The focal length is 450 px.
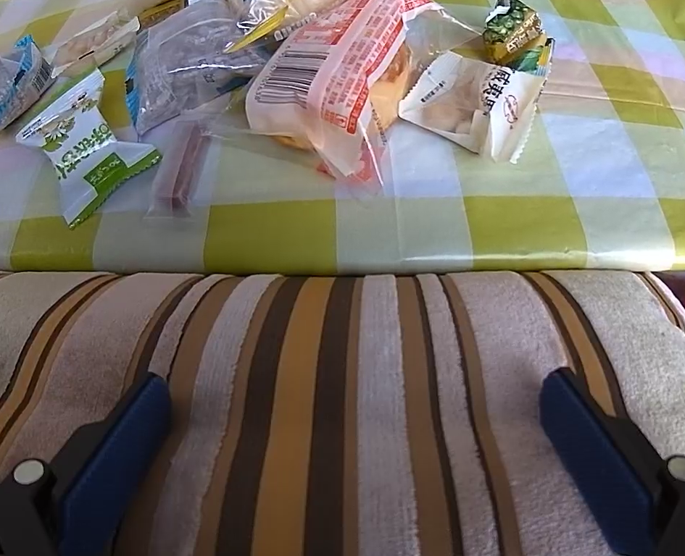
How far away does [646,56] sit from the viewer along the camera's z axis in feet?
0.817

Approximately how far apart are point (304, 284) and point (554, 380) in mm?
92

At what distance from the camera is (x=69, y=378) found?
0.380 feet

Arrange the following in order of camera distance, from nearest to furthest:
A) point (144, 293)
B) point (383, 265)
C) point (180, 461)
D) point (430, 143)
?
1. point (180, 461)
2. point (144, 293)
3. point (383, 265)
4. point (430, 143)

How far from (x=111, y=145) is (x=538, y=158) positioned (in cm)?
21.1

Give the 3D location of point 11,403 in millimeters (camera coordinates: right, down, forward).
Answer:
(-104, 41, 108)

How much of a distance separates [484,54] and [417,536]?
25.5 centimetres

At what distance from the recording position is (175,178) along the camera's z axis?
19.4cm

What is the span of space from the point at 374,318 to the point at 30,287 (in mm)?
139

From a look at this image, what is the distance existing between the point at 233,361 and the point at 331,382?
2.9 cm

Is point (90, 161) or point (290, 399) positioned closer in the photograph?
point (290, 399)

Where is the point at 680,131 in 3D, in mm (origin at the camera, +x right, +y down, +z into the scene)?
(218, -92, 216)

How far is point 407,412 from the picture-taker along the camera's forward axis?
11.0 cm

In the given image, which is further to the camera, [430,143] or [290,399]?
[430,143]

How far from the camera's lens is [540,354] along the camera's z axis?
4.80 inches

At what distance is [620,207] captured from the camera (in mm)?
192

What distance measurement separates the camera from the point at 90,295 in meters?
0.148

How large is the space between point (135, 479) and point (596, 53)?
340 mm

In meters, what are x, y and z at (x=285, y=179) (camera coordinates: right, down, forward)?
(-0.026, -0.045, 0.200)

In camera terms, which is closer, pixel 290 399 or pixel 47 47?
pixel 290 399

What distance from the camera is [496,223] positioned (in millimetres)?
189

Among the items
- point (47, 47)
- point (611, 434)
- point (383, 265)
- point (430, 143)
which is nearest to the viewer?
point (611, 434)

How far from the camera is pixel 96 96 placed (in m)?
0.187
